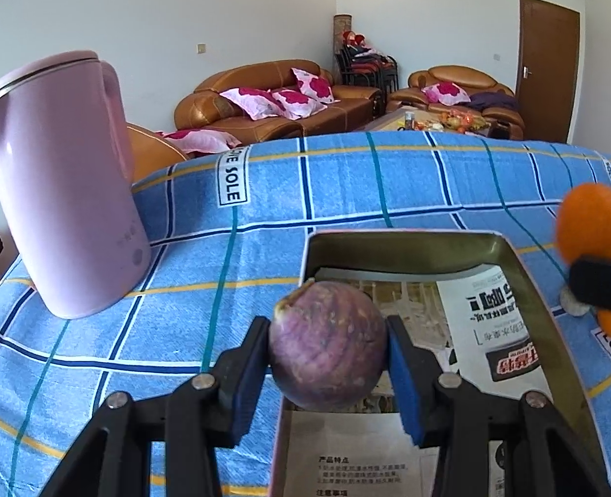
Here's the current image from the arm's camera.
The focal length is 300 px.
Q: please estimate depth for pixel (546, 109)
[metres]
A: Approx. 2.717 metres.
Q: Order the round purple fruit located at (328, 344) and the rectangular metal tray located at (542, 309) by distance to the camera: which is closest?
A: The round purple fruit.
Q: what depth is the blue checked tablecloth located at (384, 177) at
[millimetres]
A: Approx. 309 millimetres.
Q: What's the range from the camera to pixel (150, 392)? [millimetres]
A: Approx. 158 millimetres.
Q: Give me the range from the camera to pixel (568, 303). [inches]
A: Approx. 6.7 inches.
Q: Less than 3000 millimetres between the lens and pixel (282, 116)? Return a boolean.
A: True
